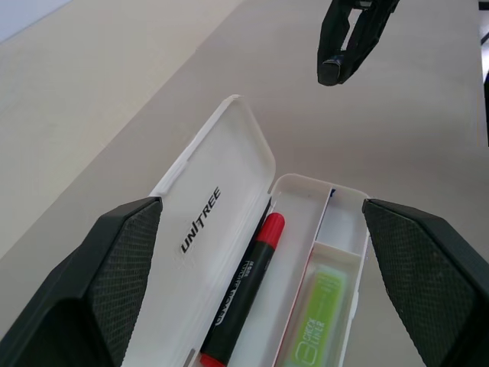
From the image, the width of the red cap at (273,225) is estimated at 1.6 centimeters.
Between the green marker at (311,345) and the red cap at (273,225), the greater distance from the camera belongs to the red cap.
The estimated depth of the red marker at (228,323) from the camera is 20.3 centimeters.
